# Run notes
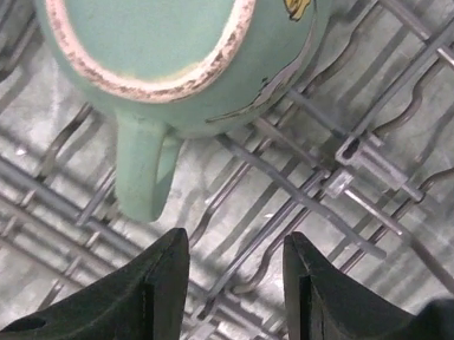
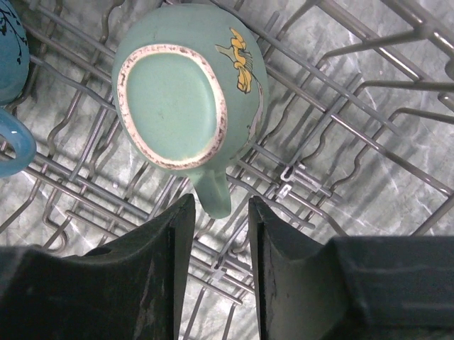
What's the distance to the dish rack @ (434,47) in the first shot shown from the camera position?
16.1cm
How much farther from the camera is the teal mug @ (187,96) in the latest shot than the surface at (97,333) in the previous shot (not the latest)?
3.1cm
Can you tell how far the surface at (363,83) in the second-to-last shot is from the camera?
16.9cm
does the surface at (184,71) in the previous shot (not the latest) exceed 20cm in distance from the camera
No
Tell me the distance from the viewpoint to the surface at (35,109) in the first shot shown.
17.5cm
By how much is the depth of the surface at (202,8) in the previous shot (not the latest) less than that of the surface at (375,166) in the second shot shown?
10.4cm
